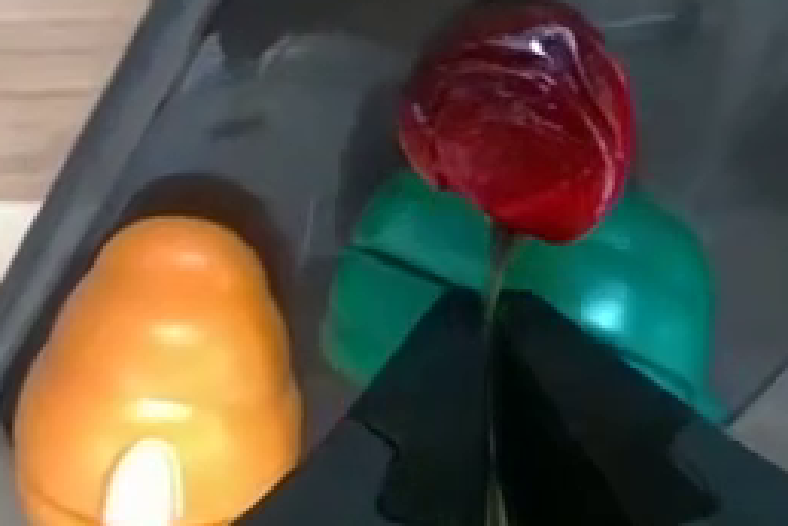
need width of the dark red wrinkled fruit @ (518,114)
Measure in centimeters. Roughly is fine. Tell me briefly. About 3 cm.
